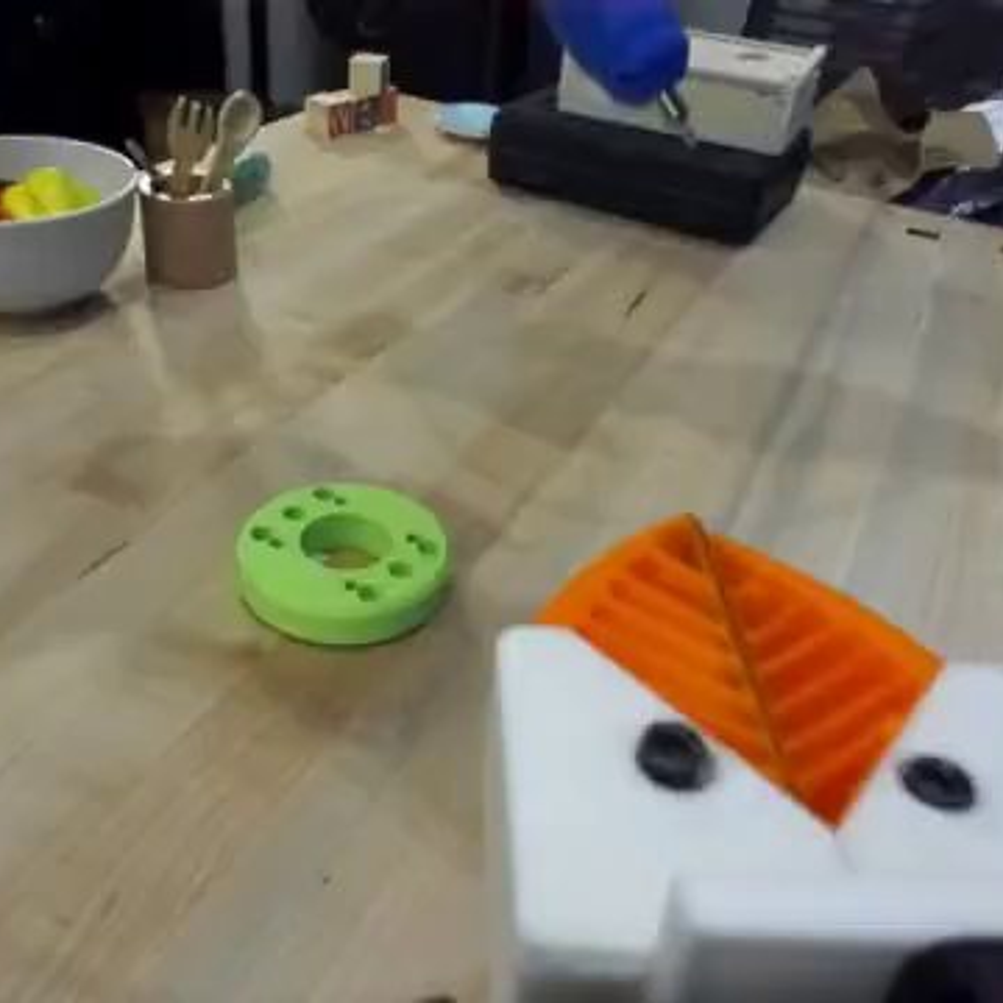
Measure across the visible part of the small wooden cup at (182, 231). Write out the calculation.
Real size ~ 5.6 cm
Opposite edges: (143, 231), (235, 231)
Size in pixels = 235 - 143 = 92 px
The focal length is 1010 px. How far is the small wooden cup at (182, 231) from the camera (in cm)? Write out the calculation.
Depth = focal length * real size / size in pixels = 1010 * 5.6 / 92 = 61.5 cm
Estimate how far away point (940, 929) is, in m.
0.086
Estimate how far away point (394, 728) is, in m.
0.369
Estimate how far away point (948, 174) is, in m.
1.052
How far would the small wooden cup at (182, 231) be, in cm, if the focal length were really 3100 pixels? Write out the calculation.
Depth = focal length * real size / size in pixels = 3100 * 5.6 / 92 = 188.7 cm
